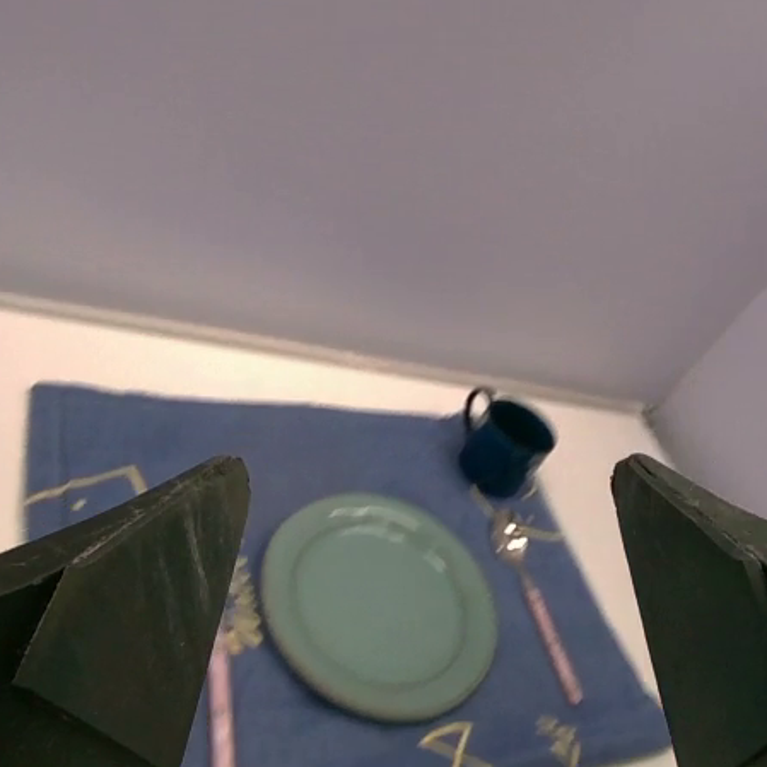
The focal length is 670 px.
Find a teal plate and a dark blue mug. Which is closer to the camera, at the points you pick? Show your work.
Teal plate: pixel (378, 603), depth ≈ 58.7 cm
Dark blue mug: pixel (508, 441), depth ≈ 72.7 cm
Comparison: 58.7 < 72.7
Closer to the camera: teal plate
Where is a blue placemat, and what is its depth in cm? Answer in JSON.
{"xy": [101, 448], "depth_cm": 57.5}
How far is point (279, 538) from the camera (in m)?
0.583
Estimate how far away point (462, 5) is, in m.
0.608
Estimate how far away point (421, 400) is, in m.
0.852
